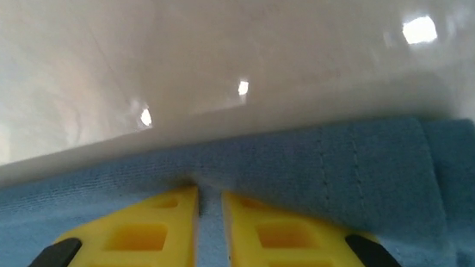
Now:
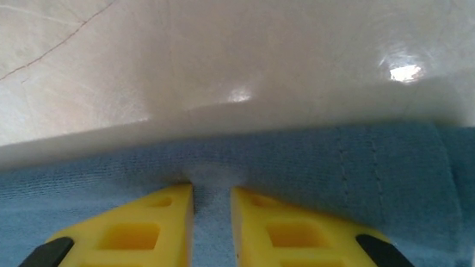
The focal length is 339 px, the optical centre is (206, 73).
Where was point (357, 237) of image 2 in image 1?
on the gripper
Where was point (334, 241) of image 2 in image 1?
on the gripper
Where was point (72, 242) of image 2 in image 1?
on the gripper
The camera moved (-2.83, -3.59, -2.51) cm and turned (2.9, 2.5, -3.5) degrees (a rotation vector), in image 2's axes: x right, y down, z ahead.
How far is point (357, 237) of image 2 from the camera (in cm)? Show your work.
In image 1: it moves with the camera, so can't triangulate
Estimated depth ≈ 6.2 cm
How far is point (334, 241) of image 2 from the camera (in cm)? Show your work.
In image 1: it moves with the camera, so can't triangulate
Estimated depth ≈ 6.1 cm
